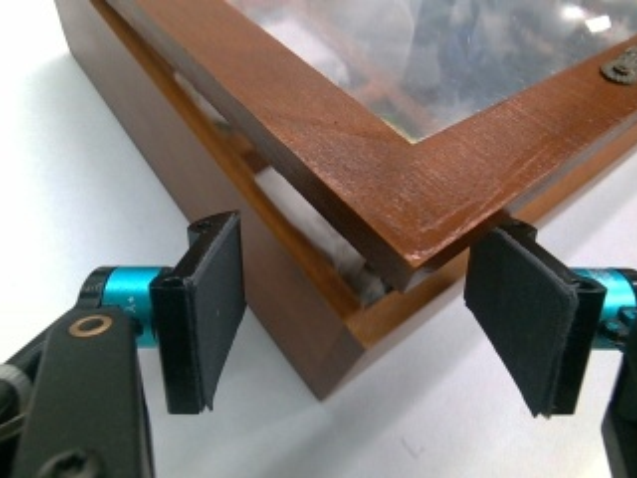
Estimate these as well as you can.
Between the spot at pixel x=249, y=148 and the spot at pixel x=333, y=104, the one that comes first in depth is the spot at pixel x=333, y=104.
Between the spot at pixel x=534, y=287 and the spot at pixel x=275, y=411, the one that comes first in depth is the spot at pixel x=534, y=287.
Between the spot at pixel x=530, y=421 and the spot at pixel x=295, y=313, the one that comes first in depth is the spot at pixel x=295, y=313.
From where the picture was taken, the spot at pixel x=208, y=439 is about thirteen centimetres away.
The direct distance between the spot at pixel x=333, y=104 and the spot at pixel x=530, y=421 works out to thirteen centimetres.
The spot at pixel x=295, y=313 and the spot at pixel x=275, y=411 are four centimetres apart.
